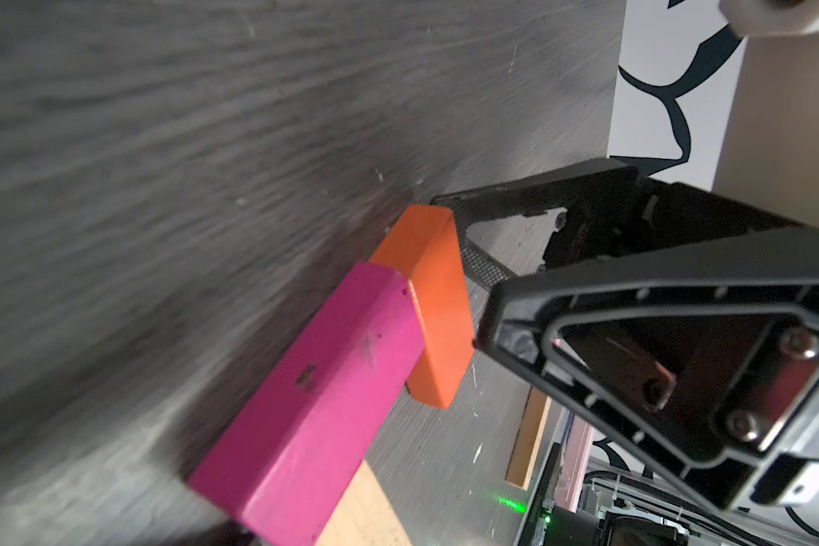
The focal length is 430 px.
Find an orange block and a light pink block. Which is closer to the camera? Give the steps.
Orange block: at (419, 249), depth ~ 11.1 cm
Light pink block: at (280, 466), depth ~ 7.7 cm
Comparison: 7.7 < 11.1
Closer to the camera: light pink block
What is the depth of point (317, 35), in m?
0.08
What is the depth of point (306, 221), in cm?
9.0
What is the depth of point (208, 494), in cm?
7.4
